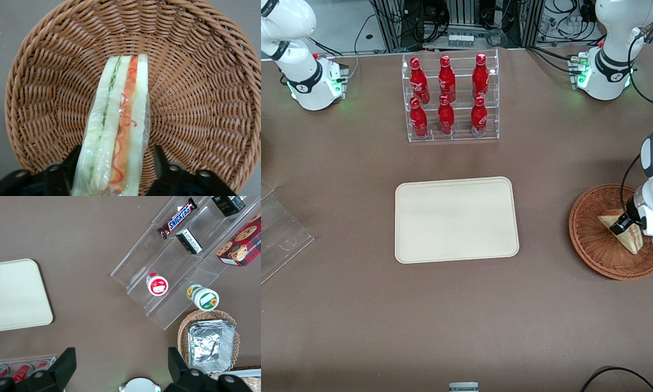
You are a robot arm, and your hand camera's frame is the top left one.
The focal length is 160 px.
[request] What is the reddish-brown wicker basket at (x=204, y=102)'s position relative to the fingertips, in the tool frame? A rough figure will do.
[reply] 4 inches to the right, 2 inches up, 2 inches forward
